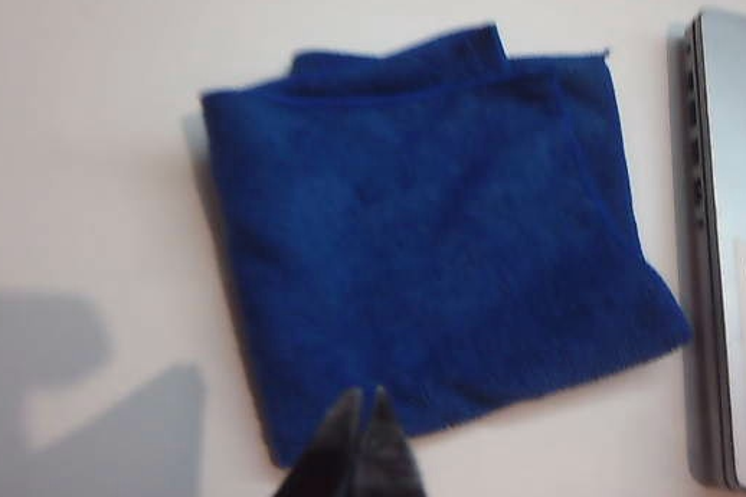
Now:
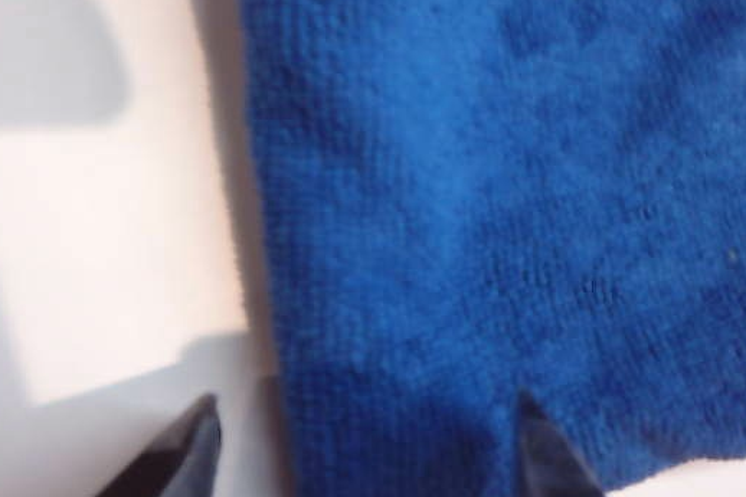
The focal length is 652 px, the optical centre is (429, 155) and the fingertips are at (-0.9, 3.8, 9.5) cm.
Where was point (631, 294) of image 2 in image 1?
[445, 316]
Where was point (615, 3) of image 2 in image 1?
[421, 170]
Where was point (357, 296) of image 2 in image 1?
[286, 326]
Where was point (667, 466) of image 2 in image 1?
[477, 407]
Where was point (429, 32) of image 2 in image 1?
[311, 201]
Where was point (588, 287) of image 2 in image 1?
[418, 314]
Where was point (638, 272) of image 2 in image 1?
[449, 304]
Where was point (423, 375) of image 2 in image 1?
[325, 363]
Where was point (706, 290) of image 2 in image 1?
[491, 308]
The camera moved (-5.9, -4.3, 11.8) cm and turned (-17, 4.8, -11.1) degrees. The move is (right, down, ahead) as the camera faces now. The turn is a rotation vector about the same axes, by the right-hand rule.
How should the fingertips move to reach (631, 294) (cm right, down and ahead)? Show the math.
In image 1: (445, 316)
Lens distortion: small
Corrected for the turn = (445, 316) rotated by (17, -4.8, 11.1) degrees = (379, 115)
Parallax in x = 379 - 631 = -252 px
Pixels from centre = 379 - 429 = -50 px
Depth = (focal length × move right - pixels from centre × move ahead) / parallax = (652 × (-5.9) - (-50) × 11.8) / (-252) = (-3846.8 - (-590)) / (-252) = -3256.8 / (-252) = 12.9 cm
Right of the camera = (x - centre x) × depth / focal length = (631 - 429) × 12.9 / 652 = 4.0 cm
Down from the camera = (y - centre y) × depth / focal length = (294 - 155) × 12.9 / 652 = 2.8 cm
Offset = (right, down, depth) - fingertips = (4.0, 2.8, 12.9) - (-0.9, 3.8, 9.5) = (4.9, -1.0, 3.4) cm
Is that point where the fingertips would close? no
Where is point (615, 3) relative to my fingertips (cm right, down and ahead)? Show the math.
In image 1: (421, 170)
Lens distortion: small
Corrected for the turn = (421, 170) rotated by (17, -4.8, 11.1) degrees = (381, -35)
Parallax in x = 381 - 615 = -234 px
Pixels from centre = 381 - 429 = -48 px
Depth = (focal length × move right - pixels from centre × move ahead) / parallax = (652 × (-5.9) - (-48) × 11.8) / (-234) = (-3846.8 - (-566.4)) / (-234) = -3280.4 / (-234) = 14.0 cm
Right of the camera = (x - centre x) × depth / focal length = (615 - 429) × 14.0 / 652 = 4.0 cm
Down from the camera = (y - centre y) × depth / focal length = (3 - 155) × 14.0 / 652 = -3.3 cm
Offset = (right, down, depth) - fingertips = (4.0, -3.3, 14.0) - (-0.9, 3.8, 9.5) = (4.9, -7.1, 4.5) cm
Is that point where the fingertips would close? no
